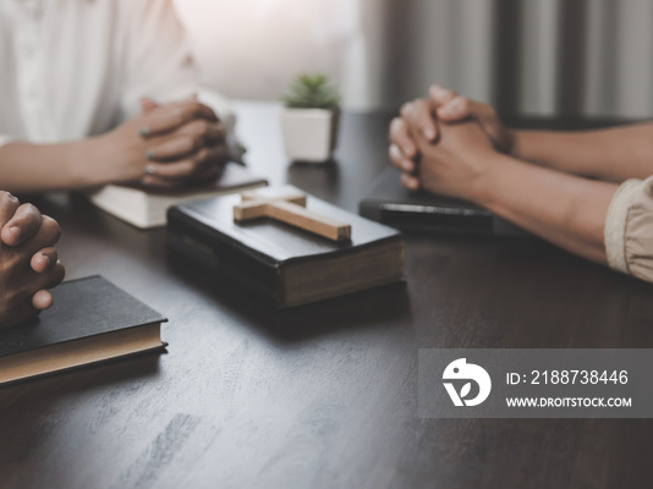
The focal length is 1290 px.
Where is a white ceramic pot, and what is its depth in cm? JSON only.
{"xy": [309, 133], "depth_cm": 165.4}
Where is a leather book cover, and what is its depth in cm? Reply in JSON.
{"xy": [42, 331], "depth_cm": 96.6}
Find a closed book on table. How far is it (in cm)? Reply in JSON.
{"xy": [36, 344], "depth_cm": 94.4}
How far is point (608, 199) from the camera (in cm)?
117.4
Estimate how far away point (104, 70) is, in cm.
192.1
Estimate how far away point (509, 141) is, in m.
1.471
